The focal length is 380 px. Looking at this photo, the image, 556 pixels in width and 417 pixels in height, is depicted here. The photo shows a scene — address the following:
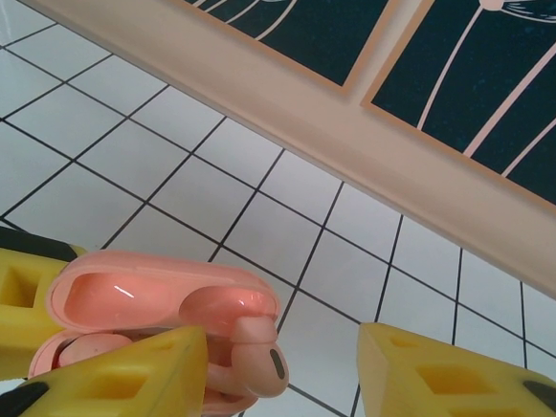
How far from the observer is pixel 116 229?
404 millimetres

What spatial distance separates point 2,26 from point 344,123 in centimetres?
50.9

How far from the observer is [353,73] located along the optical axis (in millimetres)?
484

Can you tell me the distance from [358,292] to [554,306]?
319mm

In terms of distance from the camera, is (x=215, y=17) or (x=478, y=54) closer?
(x=478, y=54)

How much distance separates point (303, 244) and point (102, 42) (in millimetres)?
443

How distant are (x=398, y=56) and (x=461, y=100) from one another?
0.093 meters

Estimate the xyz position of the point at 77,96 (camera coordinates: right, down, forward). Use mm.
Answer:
(-267, -150, 496)

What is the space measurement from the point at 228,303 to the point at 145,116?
473 millimetres

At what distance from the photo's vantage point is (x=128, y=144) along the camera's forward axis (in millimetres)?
475

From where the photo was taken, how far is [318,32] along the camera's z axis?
467 mm

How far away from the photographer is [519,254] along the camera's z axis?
562 millimetres

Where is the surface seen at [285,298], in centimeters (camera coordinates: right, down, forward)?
(0.8, 10.0, 41.9)

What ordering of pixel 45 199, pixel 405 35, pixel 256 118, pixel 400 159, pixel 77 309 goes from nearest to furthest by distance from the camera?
pixel 77 309 < pixel 45 199 < pixel 405 35 < pixel 400 159 < pixel 256 118

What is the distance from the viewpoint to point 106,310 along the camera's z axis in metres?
0.095

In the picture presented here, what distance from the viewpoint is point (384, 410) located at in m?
0.073

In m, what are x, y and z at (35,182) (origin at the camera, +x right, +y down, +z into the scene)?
(-0.264, -0.029, 0.406)

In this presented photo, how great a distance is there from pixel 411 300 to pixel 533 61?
300 mm

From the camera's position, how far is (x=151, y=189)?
1.467ft

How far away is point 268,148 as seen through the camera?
55.1cm

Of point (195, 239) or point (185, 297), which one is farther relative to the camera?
point (195, 239)

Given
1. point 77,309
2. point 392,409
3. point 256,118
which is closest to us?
point 392,409

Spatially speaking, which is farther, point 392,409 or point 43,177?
point 43,177
